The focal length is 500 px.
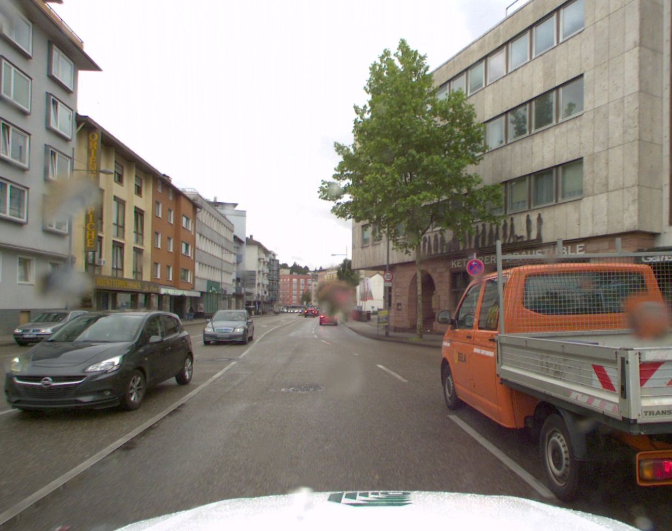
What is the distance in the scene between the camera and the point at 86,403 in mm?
6903

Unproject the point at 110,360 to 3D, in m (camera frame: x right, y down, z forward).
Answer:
(-3.17, 1.34, 7.26)

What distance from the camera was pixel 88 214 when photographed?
106 ft

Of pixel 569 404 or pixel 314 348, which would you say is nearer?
pixel 569 404

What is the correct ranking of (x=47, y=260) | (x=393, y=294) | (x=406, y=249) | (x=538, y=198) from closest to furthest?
1. (x=538, y=198)
2. (x=406, y=249)
3. (x=47, y=260)
4. (x=393, y=294)

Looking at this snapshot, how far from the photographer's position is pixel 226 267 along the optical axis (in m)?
77.4

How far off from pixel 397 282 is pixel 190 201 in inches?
1218

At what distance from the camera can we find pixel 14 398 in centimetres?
674

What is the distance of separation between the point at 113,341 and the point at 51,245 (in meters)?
25.1

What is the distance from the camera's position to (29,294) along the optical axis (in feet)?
88.9

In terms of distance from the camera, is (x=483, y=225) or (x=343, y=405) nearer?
(x=343, y=405)

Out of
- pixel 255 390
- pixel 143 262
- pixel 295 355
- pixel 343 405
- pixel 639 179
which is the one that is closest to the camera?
pixel 343 405

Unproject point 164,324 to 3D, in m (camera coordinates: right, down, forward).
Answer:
(-3.07, 1.06, 9.25)

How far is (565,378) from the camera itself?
3429 millimetres

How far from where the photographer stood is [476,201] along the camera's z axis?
21701mm

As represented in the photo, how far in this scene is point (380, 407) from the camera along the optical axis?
7.31 metres

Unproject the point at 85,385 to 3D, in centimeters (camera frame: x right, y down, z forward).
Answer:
(-334, 160, 687)

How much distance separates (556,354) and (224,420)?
460 cm

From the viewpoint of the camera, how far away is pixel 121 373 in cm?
710

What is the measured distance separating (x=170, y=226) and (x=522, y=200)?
36742 mm

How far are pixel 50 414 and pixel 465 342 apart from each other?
18.4 feet

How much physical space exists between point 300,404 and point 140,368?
8.17ft

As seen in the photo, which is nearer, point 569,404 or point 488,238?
point 569,404
